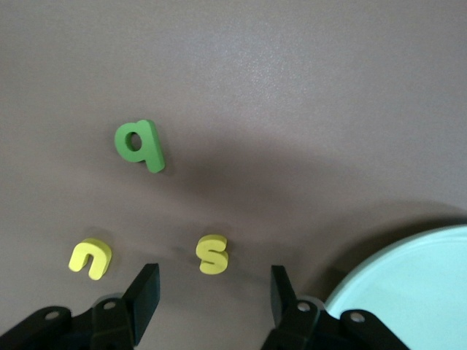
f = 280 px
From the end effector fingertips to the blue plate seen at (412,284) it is 13.0 cm.
